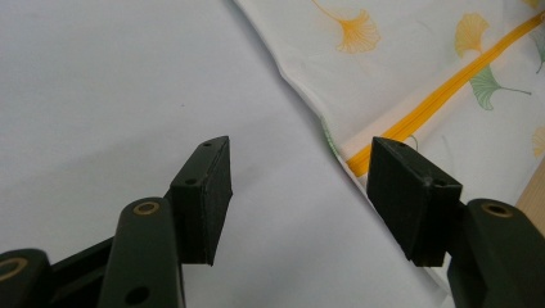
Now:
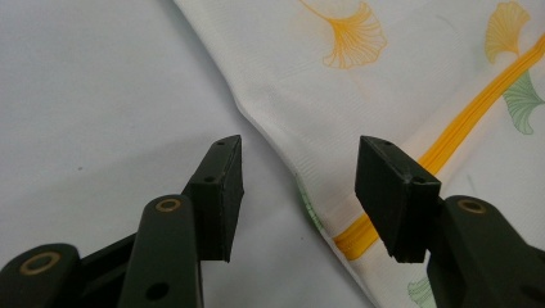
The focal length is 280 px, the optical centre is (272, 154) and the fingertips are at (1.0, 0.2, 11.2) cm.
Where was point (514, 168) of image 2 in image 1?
[479, 134]
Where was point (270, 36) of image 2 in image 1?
[299, 28]
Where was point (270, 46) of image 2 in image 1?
[300, 35]
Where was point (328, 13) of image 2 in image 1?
[338, 16]
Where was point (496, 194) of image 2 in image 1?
[466, 151]
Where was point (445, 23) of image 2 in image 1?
[424, 27]
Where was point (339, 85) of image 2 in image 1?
[348, 64]
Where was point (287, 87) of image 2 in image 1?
[313, 62]
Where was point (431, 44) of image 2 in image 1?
[413, 41]
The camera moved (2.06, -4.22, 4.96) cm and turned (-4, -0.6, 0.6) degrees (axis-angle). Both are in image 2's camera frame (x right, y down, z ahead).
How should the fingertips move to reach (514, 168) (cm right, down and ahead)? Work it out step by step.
Match in image 1: (479, 134)
Lens distortion: small
With the camera's turn undone = (479, 134) rotated by (4, 0.6, -0.6) degrees = (485, 112)
Shift in y = 112 - 168 = -56 px
Pixels from centre = 112 - 154 = -42 px
Depth = (focal length · move down - pixels from centre · move ahead) / shift = (280 · (-4.22) - (-42) · 4.96) / (-56) = (-1181.6 - (-208.32)) / (-56) = -973.28 / (-56) = 17.4 cm
Right of the camera ≈ 15.2 cm
Down from the camera ≈ 0.9 cm
Offset = (right, down, depth) - fingertips = (15.2, 0.9, 17.4) - (1.0, 0.2, 11.2) = (14.2, 0.7, 6.2) cm
Is that point where the fingertips would close? no
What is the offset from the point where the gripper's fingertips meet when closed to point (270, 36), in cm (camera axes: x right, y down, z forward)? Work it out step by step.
Match in image 1: (299, 28)
Lens distortion: small
With the camera's turn undone = (299, 28) rotated by (4, 0.6, -0.6) degrees = (301, 3)
Shift in y = 3 - 36 = -33 px
Pixels from centre = 3 - 154 = -151 px
Depth = (focal length · move down - pixels from centre · move ahead) / shift = (280 · (-4.22) - (-151) · 4.96) / (-33) = (-1181.6 - (-748.96)) / (-33) = -432.64 / (-33) = 13.1 cm
Right of the camera = (x - centre x) · depth / focal length = (270 - 272) · 13.1 / 280 = -0.1 cm
Down from the camera = (y - centre y) · depth / focal length = (36 - 154) · 13.1 / 280 = -5.5 cm
Offset = (right, down, depth) - fingertips = (-0.1, -5.5, 13.1) - (1.0, 0.2, 11.2) = (-1.1, -5.7, 1.9) cm
Is that point where the fingertips would close? no
